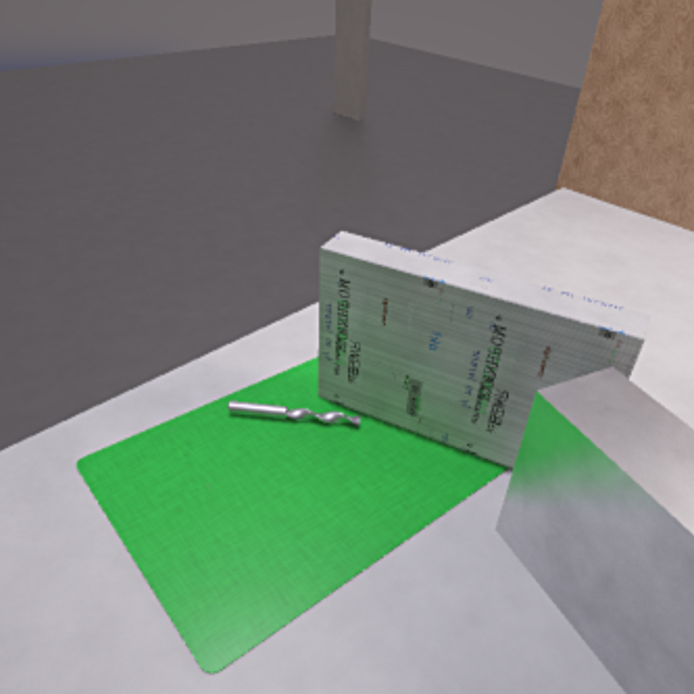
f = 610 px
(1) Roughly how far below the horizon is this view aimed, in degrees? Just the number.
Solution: 36
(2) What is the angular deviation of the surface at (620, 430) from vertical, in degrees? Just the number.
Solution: 90
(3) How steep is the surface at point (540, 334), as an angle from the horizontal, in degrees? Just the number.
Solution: 90
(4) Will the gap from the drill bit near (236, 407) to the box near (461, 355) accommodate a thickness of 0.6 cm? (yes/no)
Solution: Yes.
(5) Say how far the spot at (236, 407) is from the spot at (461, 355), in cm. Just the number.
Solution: 19.4
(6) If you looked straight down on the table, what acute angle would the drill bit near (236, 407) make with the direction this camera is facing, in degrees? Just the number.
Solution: 86
